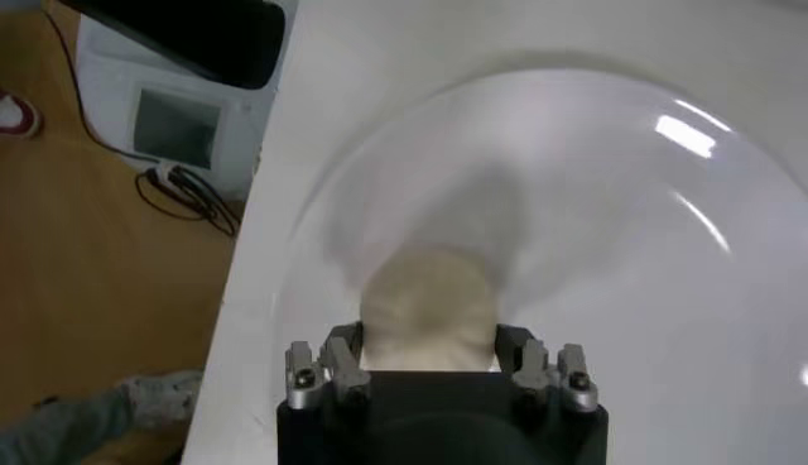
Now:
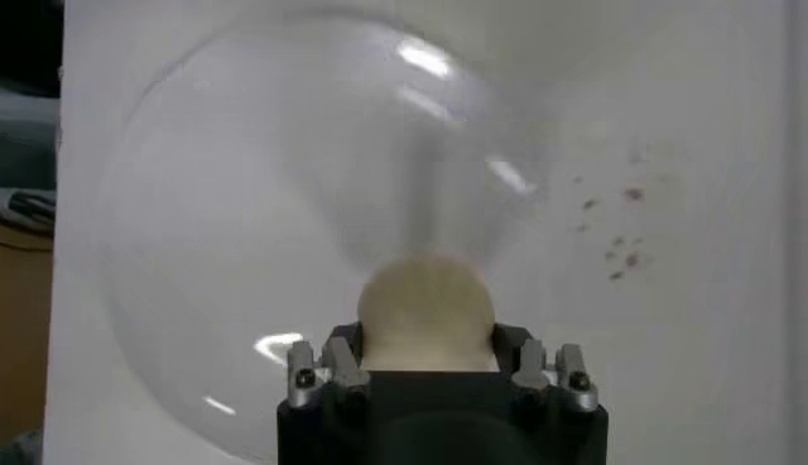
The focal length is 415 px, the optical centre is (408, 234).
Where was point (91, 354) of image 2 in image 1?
[239, 407]
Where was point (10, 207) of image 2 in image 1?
[168, 177]
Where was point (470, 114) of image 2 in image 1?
[767, 226]
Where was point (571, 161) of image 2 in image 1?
out of view
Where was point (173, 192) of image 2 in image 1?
[366, 249]
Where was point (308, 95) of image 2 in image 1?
[550, 162]
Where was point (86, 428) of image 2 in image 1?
out of view
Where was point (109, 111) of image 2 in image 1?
[315, 140]
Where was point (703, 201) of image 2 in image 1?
out of view
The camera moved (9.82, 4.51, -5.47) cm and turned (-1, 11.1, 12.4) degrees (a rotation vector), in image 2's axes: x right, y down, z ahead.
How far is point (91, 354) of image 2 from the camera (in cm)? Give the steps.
Same point in image 1: (239, 407)
Lens distortion: small
With the camera's turn undone = (239, 407) rotated by (1, -11.1, -12.4) degrees = (185, 459)
Shift in y = 459 - 354 = 105 px
Pixels from centre = 459 - 234 = 225 px
Depth = (focal length * move down - pixels from centre * move ahead) / shift = (415 * 4.51 - 225 * (-5.47)) / 105 = (1871.65 - (-1230.75)) / 105 = 3102.4 / 105 = 29.5 cm
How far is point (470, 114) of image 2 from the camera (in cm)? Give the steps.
Same point in image 1: (767, 226)
Lens distortion: small
With the camera's turn undone = (767, 226) rotated by (1, -11.1, -12.4) degrees = (637, 161)
Shift in x = 637 - 470 = 167 px
Pixels from centre = 637 - 408 = 229 px
Depth = (focal length * move right - pixels from centre * move ahead) / shift = (415 * 9.82 - 229 * (-5.47)) / 167 = (4075.3 - (-1252.63)) / 167 = 5327.93 / 167 = 31.9 cm
